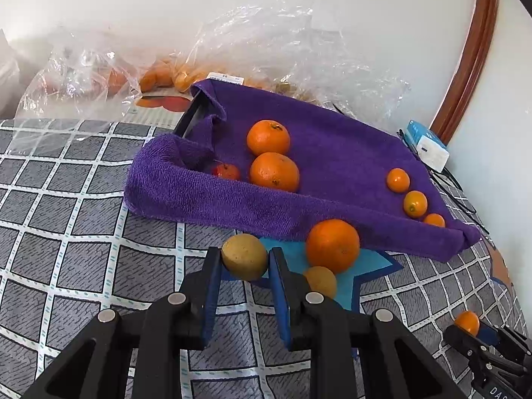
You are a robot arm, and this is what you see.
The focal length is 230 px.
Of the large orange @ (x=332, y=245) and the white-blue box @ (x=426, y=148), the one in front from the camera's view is the large orange.
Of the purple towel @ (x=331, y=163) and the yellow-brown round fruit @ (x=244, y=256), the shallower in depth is the yellow-brown round fruit.
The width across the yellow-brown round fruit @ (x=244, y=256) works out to 0.8 inches.
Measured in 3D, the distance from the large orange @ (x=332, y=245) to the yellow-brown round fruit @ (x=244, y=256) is 2.6 inches.
